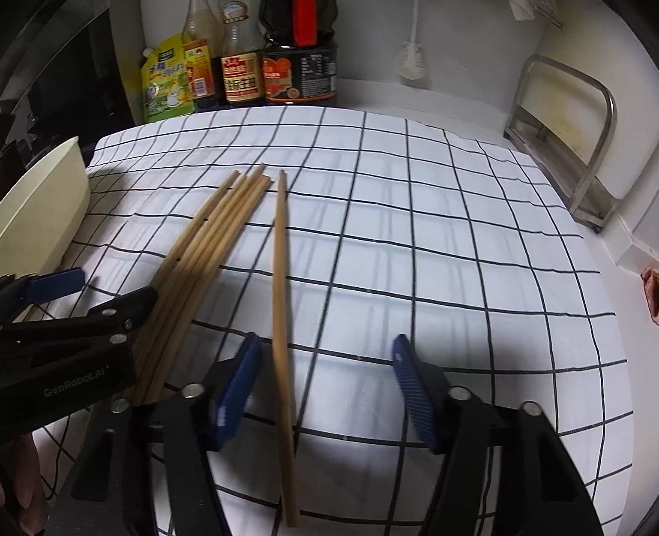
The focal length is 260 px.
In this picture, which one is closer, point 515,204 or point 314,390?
point 314,390

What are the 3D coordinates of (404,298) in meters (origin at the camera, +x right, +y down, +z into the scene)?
(0.042, 0.017, 0.141)

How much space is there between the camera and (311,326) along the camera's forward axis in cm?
13.0

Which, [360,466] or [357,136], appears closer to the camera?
[360,466]

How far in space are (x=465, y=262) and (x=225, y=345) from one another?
15.2 centimetres

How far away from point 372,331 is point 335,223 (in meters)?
0.080

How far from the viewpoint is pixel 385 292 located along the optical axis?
5.64 inches

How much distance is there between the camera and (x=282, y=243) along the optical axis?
0.163 m

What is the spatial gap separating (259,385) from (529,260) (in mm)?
196

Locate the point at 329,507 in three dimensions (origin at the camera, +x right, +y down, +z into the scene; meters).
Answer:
(0.000, 0.099, 0.076)

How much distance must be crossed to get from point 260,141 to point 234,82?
147 millimetres

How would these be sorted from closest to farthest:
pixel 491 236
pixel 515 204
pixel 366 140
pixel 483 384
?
1. pixel 483 384
2. pixel 491 236
3. pixel 515 204
4. pixel 366 140

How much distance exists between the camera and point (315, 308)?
137mm

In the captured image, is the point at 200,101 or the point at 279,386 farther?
the point at 200,101

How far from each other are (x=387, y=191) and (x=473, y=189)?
83mm

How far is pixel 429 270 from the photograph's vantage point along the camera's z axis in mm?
153

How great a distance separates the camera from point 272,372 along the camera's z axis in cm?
11.4

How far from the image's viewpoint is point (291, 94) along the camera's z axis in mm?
281

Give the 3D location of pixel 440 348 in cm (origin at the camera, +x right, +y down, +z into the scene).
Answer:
(5.7, 4.1, 12.2)

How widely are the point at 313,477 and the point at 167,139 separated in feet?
1.269

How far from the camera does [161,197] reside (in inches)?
7.90

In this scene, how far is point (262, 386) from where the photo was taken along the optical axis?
4.34 inches

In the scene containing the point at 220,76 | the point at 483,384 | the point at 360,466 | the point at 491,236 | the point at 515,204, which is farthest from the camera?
the point at 220,76
